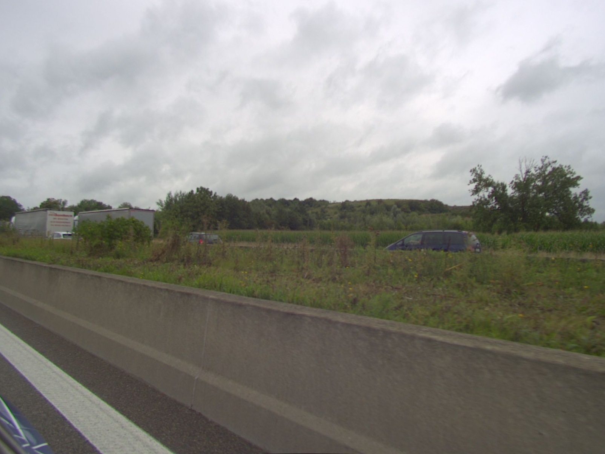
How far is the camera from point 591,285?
369 cm

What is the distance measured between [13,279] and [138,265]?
296cm

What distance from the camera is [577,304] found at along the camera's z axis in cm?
297

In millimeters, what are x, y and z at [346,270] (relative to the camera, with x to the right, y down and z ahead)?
(623, 597, 5349)

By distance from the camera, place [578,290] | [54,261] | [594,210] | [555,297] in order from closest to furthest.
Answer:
1. [555,297]
2. [578,290]
3. [54,261]
4. [594,210]

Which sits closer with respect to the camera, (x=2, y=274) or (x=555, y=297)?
(x=555, y=297)

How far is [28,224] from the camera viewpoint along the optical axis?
45.0 meters

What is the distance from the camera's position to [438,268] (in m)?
4.86

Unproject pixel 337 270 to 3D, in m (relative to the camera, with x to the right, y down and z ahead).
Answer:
(0.46, 0.55, 4.90)

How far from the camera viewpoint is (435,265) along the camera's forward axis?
5.00 meters

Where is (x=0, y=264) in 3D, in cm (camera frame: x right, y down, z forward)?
(-687, 83, 871)

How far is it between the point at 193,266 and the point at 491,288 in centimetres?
475

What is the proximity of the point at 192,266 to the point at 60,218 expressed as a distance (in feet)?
133

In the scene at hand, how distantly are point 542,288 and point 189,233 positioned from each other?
5768 mm

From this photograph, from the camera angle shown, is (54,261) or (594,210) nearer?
(54,261)

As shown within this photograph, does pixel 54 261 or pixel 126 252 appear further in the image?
pixel 126 252

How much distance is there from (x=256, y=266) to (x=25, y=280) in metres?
4.76

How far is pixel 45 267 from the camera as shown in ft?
21.0

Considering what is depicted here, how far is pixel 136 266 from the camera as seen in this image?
6512 mm

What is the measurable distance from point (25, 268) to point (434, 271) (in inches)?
290

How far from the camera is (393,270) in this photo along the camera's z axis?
4969 mm

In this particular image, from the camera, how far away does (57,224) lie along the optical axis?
39.4 meters

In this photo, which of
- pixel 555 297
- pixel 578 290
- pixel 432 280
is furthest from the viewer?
pixel 432 280
